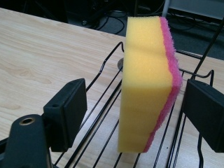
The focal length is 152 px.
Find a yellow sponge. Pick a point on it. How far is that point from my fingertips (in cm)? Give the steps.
Where the fingertips would meet: pixel (134, 95), depth ≈ 11.2 cm
Yellow sponge: pixel (146, 84), depth ≈ 7.6 cm
Ahead = object depth - fingertip depth = 7.6 - 11.2 = -3.6 cm
Right of the fingertips ≈ 0.3 cm
Down from the fingertips ≈ -0.8 cm
Distance = sqrt(ahead^2 + right^2 + down^2) = sqrt((-3.6)^2 + 0.3^2 + (-0.8)^2) = 3.7 cm
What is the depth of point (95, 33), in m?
0.361
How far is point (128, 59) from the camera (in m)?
0.087
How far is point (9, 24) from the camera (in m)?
0.377
